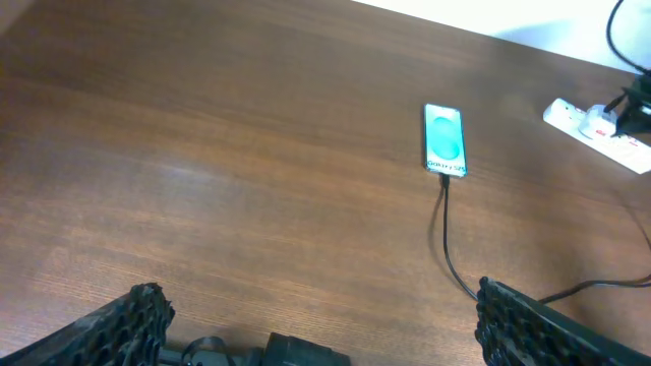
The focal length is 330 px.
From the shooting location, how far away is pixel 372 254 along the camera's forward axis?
454 mm

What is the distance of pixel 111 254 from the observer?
39.6 cm

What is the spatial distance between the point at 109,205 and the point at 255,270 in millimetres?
208

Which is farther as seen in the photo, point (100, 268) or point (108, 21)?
point (108, 21)

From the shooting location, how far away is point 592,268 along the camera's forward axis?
0.505 metres

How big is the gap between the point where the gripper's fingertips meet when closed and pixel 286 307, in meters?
0.332

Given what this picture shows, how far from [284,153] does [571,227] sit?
48.2 cm

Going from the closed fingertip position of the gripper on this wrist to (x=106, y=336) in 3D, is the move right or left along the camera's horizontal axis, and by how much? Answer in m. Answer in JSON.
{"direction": "left", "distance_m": 0.046}

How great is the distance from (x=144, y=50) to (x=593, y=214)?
2.689 feet

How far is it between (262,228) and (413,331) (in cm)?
23.5

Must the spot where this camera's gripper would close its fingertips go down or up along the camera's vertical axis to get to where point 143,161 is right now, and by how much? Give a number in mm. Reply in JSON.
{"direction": "up", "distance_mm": 65}

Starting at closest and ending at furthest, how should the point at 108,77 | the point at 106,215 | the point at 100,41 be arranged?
the point at 106,215
the point at 108,77
the point at 100,41

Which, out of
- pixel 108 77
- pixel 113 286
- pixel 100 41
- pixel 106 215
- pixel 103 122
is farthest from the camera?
pixel 100 41

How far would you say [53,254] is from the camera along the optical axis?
38.5 cm

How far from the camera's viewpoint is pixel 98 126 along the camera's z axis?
18.77 inches

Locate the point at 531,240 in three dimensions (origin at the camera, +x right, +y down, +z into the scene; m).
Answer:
(0.320, 0.089, 0.511)

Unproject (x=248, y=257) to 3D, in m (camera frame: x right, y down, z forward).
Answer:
(-0.099, 0.095, 0.423)

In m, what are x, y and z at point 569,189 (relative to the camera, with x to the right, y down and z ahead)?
(0.428, 0.011, 0.577)

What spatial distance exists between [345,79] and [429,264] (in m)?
0.359

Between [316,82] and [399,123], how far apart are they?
0.541ft

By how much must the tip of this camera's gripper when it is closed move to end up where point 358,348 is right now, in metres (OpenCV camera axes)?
(0.039, 0.164, 0.298)

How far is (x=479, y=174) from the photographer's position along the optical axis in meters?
0.558

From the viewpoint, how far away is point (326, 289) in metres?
0.421

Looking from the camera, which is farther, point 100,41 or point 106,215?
point 100,41

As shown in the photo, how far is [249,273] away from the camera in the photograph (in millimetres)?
413

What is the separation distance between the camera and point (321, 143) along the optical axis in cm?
53.2

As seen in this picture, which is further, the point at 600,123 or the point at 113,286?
the point at 600,123
